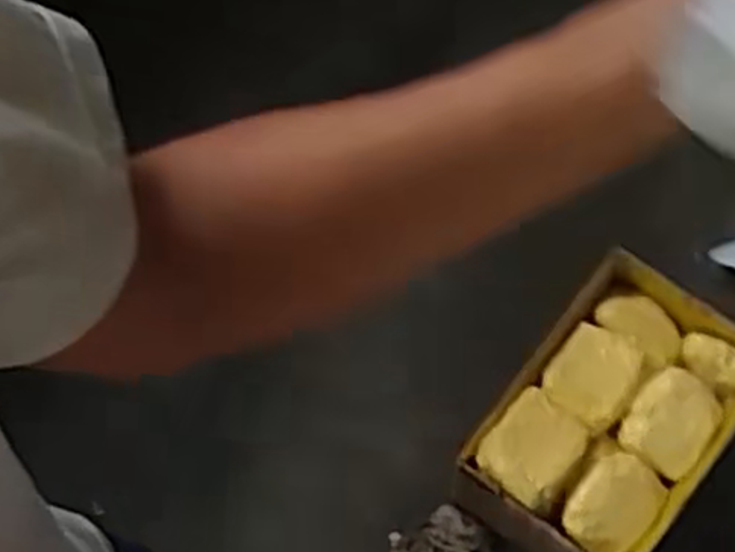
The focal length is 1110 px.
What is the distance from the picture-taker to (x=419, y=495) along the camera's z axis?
1561mm

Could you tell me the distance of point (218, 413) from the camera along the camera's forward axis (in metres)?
1.632

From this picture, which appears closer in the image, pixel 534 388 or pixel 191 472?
pixel 534 388

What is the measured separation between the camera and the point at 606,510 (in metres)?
1.314

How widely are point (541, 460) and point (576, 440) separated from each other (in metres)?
0.056

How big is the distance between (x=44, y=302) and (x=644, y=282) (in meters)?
1.174

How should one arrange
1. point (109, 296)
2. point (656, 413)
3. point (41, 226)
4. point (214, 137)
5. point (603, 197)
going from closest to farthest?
point (41, 226)
point (109, 296)
point (214, 137)
point (656, 413)
point (603, 197)

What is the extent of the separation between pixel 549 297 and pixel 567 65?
1.161 m

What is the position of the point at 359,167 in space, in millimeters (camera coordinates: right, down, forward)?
(-3, -44, 455)

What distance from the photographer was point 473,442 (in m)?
1.328

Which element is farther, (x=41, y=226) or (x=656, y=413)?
(x=656, y=413)

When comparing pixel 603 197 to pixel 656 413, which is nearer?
pixel 656 413

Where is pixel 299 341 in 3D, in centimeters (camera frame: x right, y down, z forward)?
(-9.9, 9.7, 163.6)

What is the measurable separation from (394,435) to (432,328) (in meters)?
0.166

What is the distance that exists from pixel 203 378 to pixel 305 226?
1.226 metres

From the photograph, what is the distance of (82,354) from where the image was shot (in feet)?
1.472

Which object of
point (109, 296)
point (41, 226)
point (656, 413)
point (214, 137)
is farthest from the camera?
point (656, 413)

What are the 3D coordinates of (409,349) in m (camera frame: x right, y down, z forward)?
(0.063, 0.108, 1.624)

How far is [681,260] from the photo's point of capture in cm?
166.0

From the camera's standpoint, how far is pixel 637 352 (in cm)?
138.4

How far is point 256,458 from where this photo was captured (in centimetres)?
160.9

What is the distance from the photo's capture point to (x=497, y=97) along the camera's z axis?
0.450 metres

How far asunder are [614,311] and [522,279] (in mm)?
173
